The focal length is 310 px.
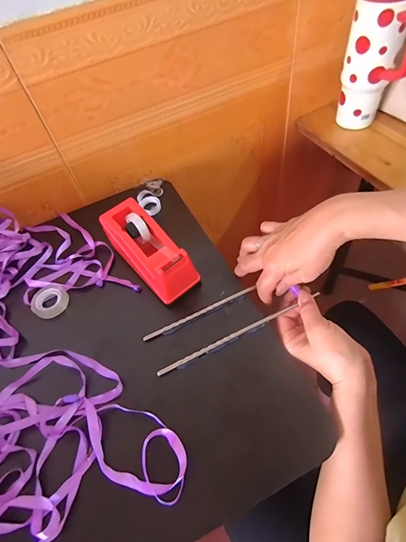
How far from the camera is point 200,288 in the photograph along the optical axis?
1.424 feet

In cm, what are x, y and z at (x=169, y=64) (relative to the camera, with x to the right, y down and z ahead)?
(-5.3, -32.8, 49.8)

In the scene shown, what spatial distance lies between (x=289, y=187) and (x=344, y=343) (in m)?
0.58

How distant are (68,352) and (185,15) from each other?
499 millimetres

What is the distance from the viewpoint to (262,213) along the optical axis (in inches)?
34.82

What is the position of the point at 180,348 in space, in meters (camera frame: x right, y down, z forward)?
(-0.027, 0.094, 0.381)

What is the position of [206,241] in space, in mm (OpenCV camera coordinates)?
(6, -46, 480)

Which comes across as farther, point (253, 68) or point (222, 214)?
point (222, 214)

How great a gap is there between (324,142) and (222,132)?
0.680 feet

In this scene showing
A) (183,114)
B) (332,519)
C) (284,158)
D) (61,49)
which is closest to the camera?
(332,519)

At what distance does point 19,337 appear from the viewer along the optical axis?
42.2cm

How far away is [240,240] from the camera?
94.6cm

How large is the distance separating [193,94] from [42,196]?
32.1 centimetres

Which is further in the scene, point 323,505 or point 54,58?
point 54,58

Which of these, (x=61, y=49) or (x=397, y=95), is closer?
(x=61, y=49)

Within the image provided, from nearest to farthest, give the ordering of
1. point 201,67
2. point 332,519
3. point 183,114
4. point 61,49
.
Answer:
point 332,519 → point 61,49 → point 201,67 → point 183,114

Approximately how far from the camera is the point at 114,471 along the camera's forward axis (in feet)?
1.03

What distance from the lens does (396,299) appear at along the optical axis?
1432 mm

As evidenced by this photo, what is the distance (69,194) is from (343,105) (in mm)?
553

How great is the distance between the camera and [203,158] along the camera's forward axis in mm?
650

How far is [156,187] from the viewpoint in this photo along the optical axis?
55.6cm

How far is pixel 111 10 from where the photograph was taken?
413 mm

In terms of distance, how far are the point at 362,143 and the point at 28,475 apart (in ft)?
2.40
